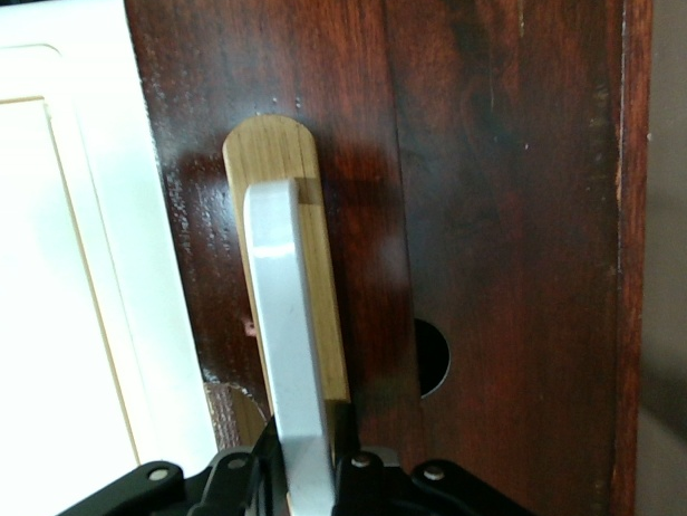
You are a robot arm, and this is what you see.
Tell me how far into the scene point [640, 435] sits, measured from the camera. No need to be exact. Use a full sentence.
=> In this image, the depth of point [640, 435] is roughly 8 inches.
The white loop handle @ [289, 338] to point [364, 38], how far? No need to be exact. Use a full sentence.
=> The estimated distance from point [364, 38] to the white loop handle @ [289, 338] is 4 inches.
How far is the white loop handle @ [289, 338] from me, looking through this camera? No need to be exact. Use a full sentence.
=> Relative to the camera, the white loop handle @ [289, 338] sits at a depth of 5 inches.
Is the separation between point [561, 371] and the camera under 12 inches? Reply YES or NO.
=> YES.
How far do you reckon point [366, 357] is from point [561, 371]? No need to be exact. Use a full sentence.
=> Measured in 3D, the distance from point [366, 357] to point [561, 371] is 4 inches.
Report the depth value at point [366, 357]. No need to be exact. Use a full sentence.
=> Measured from the camera, point [366, 357] is 6 inches away.
